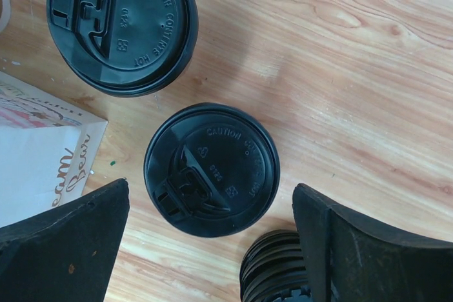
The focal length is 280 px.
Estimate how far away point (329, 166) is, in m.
0.269
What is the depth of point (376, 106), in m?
0.257
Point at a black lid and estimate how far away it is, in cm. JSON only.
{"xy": [211, 161], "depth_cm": 17.1}
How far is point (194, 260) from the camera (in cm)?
29.2
